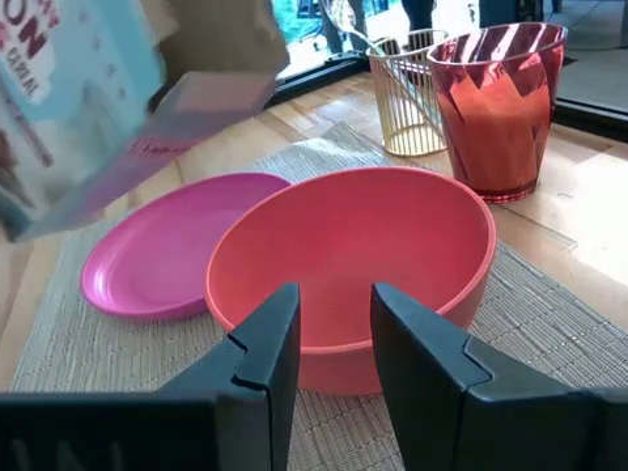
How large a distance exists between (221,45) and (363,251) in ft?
0.56

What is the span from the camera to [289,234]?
0.30 meters

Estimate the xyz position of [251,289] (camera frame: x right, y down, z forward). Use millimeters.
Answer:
(-38, 34, 262)

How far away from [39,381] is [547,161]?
442 millimetres

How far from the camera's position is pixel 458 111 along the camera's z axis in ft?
1.01

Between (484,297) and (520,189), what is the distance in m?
0.11

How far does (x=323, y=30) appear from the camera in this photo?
2.176 feet

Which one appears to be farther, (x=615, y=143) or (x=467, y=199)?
(x=615, y=143)

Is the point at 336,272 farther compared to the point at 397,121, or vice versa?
the point at 397,121

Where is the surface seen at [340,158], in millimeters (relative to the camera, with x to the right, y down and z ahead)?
(30, -86, 478)

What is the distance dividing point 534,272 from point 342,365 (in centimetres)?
16.3

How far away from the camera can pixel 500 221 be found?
32.2 cm

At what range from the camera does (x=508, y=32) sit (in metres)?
0.32

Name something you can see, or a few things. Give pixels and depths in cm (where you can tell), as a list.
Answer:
- orange drink glass [499,111]
- pink plate [170,249]: 39.9 cm

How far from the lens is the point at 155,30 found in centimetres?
15.3

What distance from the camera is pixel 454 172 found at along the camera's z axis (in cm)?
35.9

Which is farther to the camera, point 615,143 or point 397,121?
point 397,121

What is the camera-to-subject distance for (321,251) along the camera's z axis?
0.30m
